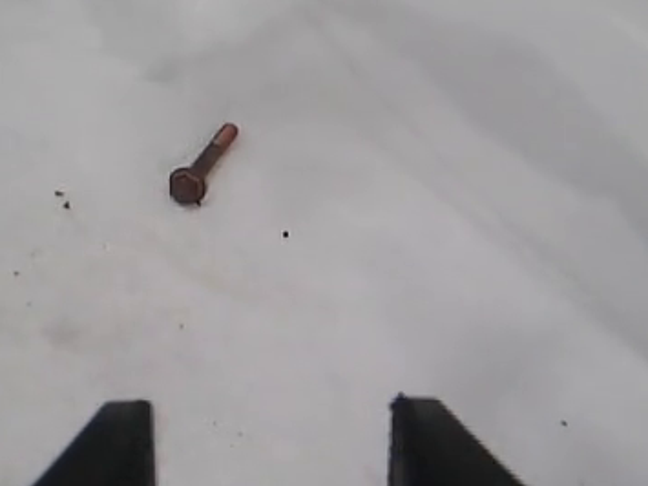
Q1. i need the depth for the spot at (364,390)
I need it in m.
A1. 0.422 m

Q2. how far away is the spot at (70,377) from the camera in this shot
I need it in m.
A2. 0.367 m

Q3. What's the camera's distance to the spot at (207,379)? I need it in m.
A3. 0.392 m

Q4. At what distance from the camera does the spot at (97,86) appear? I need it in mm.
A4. 496 mm

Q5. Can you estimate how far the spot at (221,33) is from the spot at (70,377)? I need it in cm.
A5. 28.6 cm

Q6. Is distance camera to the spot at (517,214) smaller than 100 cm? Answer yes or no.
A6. yes

